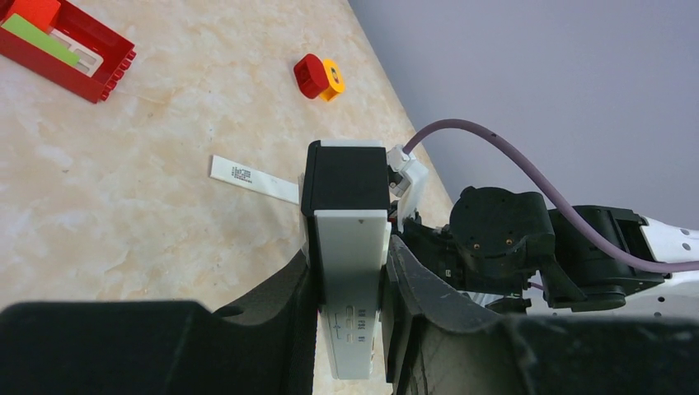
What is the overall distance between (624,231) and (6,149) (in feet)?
1.681

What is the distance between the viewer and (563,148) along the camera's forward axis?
715mm

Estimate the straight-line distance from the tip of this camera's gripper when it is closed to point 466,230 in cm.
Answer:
14.2

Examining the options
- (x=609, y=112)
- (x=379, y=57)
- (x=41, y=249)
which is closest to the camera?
(x=41, y=249)

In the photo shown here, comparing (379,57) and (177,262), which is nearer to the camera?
(177,262)

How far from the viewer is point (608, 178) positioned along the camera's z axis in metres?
0.688

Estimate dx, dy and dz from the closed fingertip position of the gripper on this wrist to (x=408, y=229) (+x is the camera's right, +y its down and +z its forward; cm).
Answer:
(5.2, 1.1, 19.8)

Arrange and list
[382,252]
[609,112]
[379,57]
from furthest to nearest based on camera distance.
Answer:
[379,57] > [609,112] > [382,252]

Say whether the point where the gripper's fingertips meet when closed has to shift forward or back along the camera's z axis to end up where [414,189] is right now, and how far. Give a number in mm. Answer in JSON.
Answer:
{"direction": "forward", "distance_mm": 188}

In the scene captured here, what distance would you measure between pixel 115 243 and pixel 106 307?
0.333 metres

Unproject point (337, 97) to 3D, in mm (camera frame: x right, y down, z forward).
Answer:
(-32, -179, 636)

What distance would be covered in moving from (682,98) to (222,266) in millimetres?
766

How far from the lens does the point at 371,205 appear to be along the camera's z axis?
0.299 feet

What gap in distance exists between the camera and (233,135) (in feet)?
1.443

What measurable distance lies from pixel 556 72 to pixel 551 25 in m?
0.087

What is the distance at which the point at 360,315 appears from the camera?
131 mm

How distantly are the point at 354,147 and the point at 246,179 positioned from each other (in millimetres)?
350

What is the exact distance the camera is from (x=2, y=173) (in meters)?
0.270

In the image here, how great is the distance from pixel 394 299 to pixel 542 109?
0.744 meters

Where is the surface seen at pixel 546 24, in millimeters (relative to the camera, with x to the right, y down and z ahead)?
(362, -328, 667)

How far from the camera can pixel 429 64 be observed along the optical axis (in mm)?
810

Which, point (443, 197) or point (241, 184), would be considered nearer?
point (241, 184)

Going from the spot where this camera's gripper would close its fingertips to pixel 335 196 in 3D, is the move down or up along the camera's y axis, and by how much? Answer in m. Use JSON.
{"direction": "up", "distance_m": 0.020}

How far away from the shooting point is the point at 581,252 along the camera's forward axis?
0.945 ft

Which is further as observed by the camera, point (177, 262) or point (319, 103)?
point (319, 103)

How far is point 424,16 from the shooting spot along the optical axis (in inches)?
30.91

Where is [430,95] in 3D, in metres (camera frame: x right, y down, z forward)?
(0.176, -0.238, 0.831)
